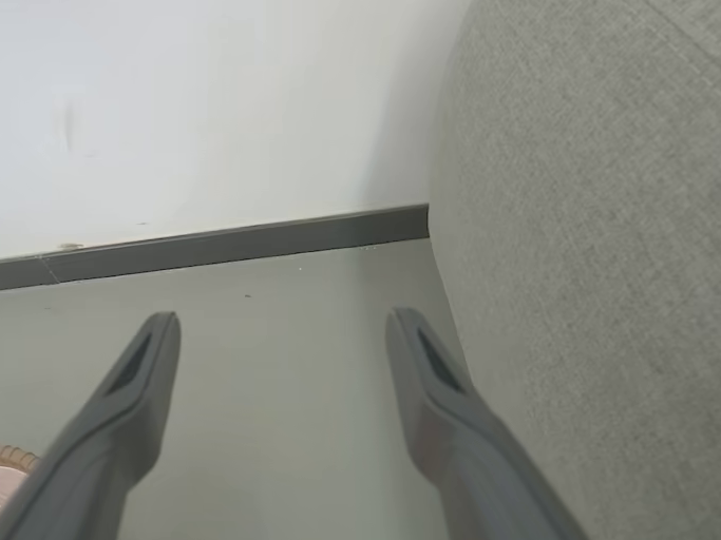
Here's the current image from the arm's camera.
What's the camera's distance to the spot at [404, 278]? 541 millimetres
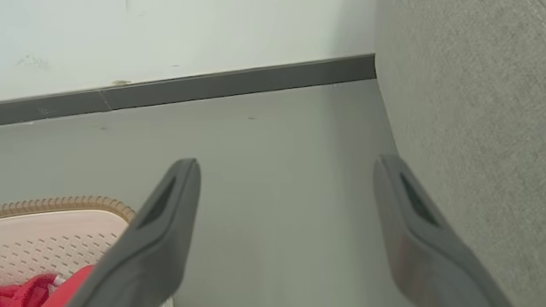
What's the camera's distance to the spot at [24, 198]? 594 millimetres
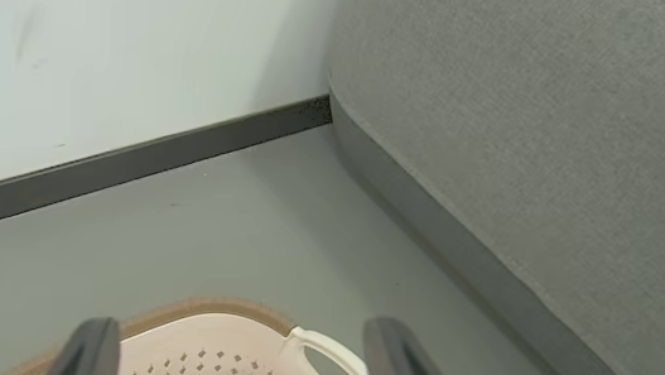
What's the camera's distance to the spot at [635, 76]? 432 millimetres
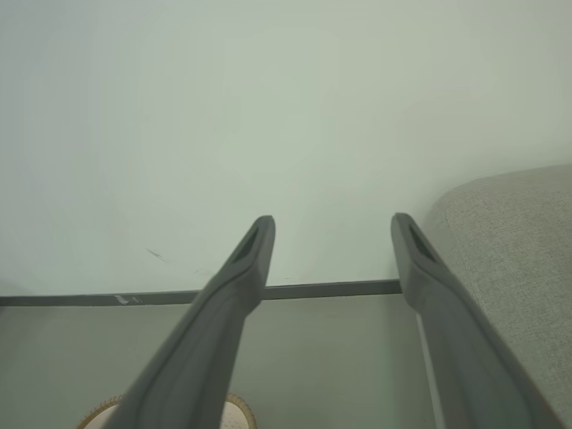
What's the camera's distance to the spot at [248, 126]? 439 millimetres
